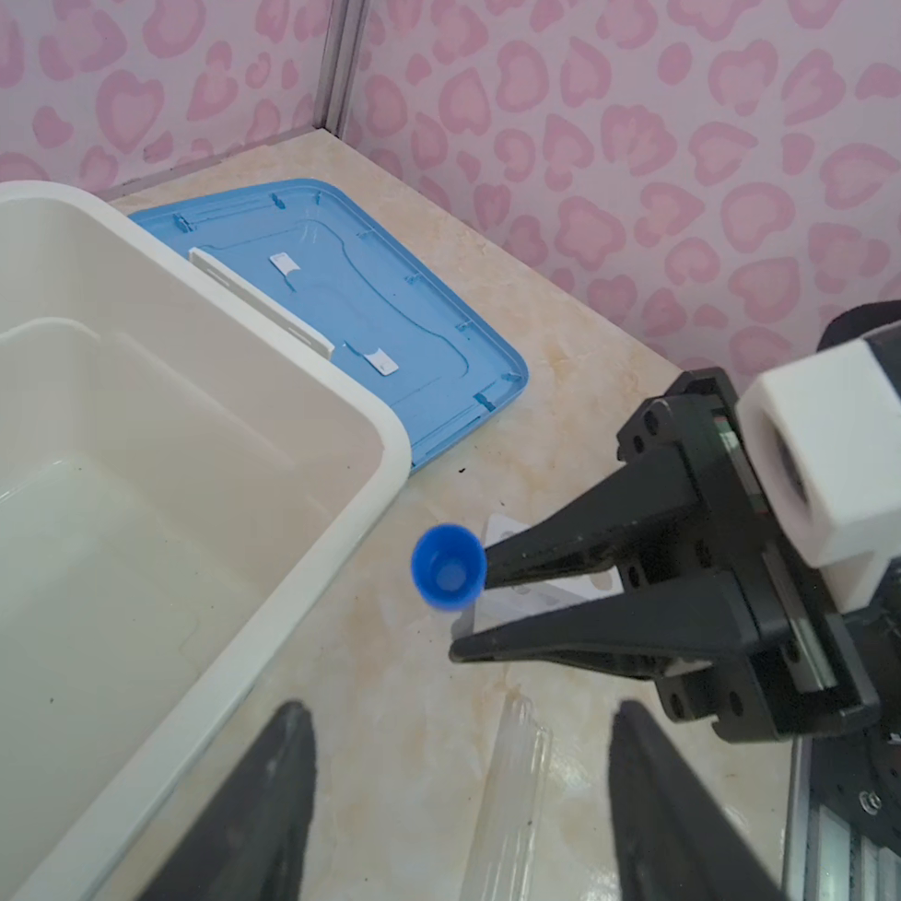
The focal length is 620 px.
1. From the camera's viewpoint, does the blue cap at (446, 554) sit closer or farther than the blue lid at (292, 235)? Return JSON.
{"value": "closer"}
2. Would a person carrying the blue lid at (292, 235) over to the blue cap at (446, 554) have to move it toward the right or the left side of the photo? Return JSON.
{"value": "right"}
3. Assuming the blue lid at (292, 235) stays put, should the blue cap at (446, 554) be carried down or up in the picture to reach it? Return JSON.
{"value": "up"}
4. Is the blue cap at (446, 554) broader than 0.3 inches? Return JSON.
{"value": true}
